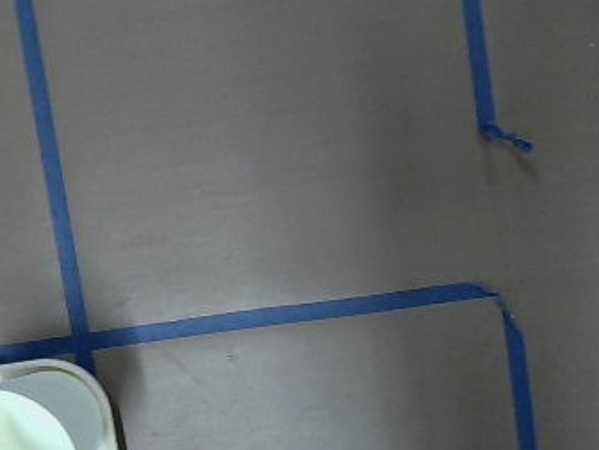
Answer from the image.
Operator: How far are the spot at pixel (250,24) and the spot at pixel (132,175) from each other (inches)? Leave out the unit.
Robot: 4.1
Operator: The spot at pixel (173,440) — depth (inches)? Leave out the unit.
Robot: 18.5
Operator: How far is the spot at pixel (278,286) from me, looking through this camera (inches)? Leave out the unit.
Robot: 18.1
